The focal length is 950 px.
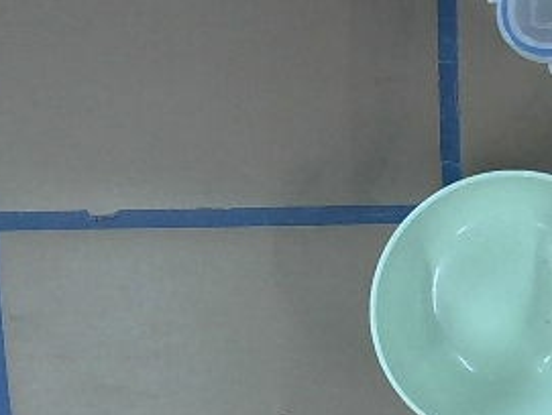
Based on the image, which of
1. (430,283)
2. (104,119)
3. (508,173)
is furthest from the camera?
(104,119)

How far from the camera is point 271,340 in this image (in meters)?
0.51

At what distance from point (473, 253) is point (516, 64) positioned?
0.10 m

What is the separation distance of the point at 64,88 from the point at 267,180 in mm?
113

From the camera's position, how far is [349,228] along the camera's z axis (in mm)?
498

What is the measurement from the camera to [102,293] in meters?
0.52

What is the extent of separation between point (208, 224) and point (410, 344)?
0.12m

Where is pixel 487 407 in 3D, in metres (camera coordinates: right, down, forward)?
(0.104, 0.099, 0.456)

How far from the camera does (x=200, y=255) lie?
1.680ft

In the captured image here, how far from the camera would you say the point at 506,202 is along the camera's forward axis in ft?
1.51

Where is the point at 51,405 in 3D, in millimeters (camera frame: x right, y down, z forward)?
(-121, 109, 534)

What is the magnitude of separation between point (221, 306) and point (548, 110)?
0.657 ft

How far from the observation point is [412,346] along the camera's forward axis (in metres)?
0.47

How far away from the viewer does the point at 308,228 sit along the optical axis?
0.50 metres

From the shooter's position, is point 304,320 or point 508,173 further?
point 304,320

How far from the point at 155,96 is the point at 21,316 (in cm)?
13.9

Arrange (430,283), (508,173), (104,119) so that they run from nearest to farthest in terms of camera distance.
(508,173) < (430,283) < (104,119)

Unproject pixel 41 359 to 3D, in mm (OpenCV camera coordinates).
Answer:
(-125, 83, 532)

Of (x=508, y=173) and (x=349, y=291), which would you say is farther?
(x=349, y=291)

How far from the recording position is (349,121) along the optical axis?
0.49 metres

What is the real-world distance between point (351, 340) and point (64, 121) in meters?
0.19

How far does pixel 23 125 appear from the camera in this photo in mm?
521
